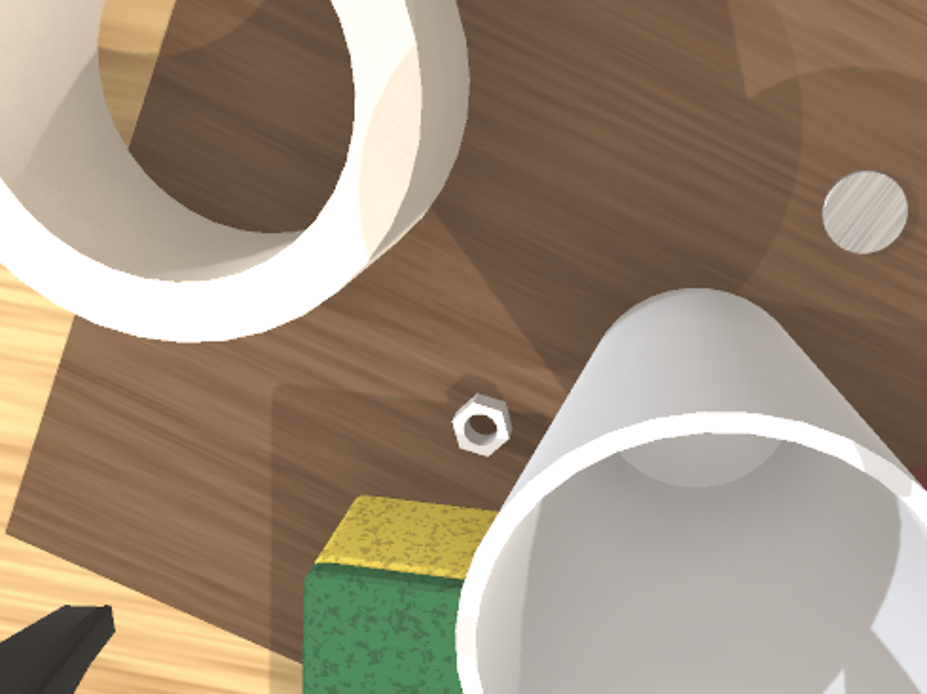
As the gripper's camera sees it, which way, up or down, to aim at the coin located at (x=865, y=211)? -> Up
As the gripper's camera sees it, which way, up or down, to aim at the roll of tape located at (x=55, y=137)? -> Up
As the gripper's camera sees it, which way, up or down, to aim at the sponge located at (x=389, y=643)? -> Down
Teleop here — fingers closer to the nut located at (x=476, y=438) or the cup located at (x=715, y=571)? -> The cup
